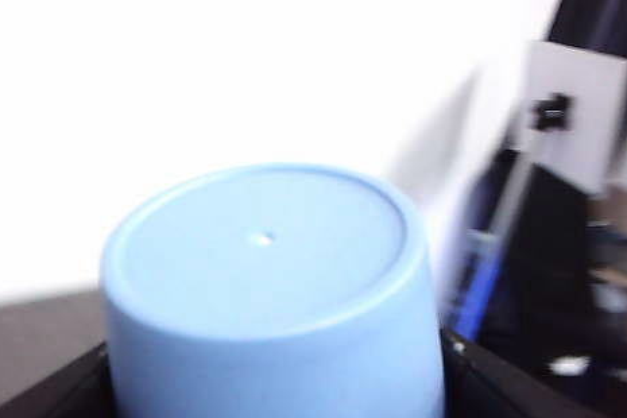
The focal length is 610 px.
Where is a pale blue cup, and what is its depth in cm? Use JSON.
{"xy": [274, 344], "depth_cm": 8.6}
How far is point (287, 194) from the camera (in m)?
0.113
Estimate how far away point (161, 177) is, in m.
0.783
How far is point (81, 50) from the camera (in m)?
0.652
